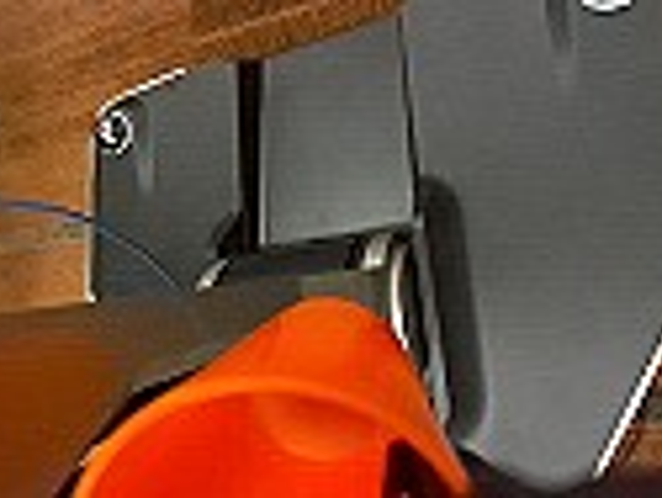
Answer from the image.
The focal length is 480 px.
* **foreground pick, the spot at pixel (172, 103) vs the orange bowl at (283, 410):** the orange bowl at (283, 410)
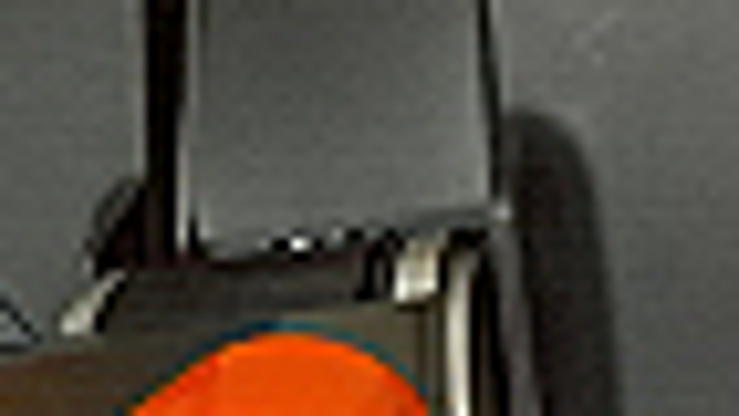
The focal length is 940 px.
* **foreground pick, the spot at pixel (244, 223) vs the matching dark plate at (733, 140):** the matching dark plate at (733, 140)
